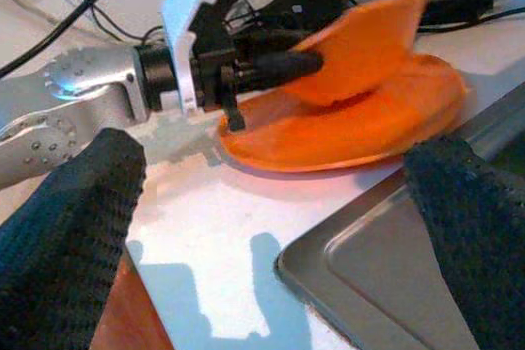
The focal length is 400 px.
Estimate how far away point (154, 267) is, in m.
0.294
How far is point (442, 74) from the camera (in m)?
0.373
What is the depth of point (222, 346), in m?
0.212
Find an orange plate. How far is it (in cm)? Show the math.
Pixel: (291, 135)
Opposite edges: (227, 149), (465, 91)
Span in the image = √((465 − 227)² + (149 − 91)²) = 245 px
True span ≈ 21.6 cm
Distance = focal length × true span ÷ span in the image = 400 × 21.6 ÷ 245 = 35.3 cm
